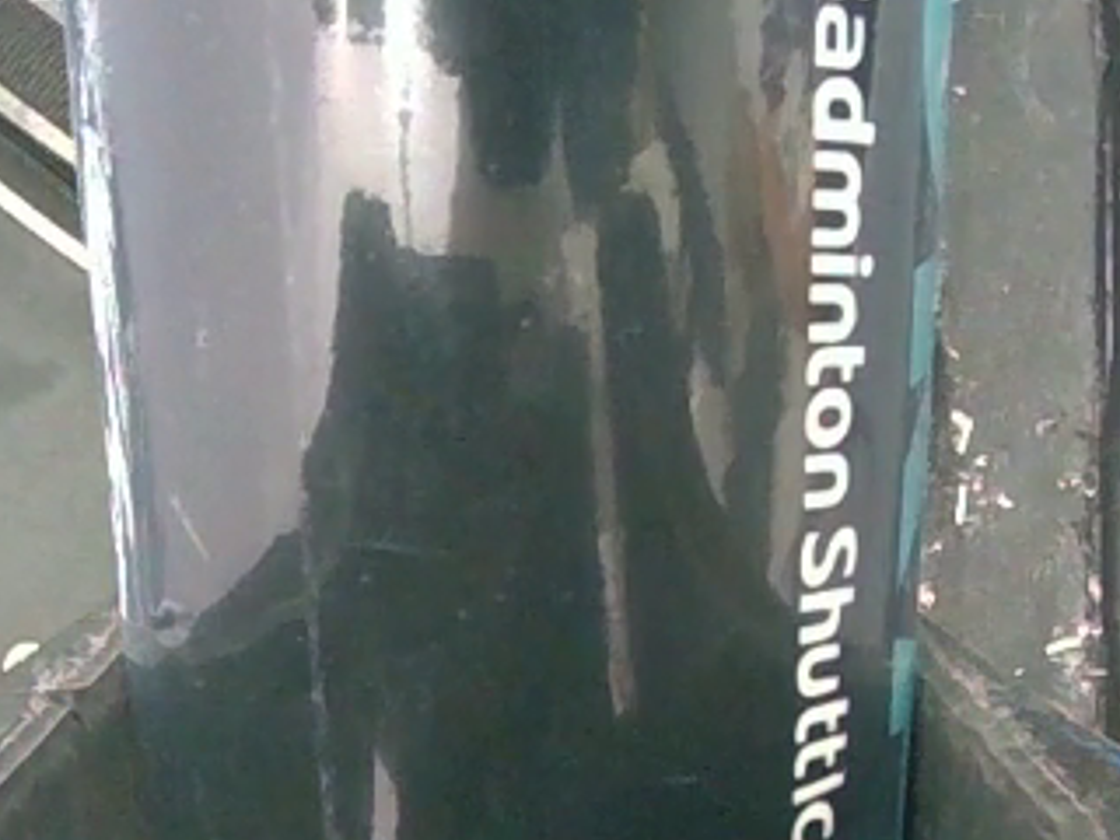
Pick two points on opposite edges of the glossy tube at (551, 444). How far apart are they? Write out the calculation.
Physical size ≈ 5.8 cm
Edges: (110, 444), (925, 444)
Apparent size = 925 - 110 = 815 px
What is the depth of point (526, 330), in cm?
9.4
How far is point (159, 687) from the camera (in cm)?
11.3
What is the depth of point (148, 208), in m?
0.100
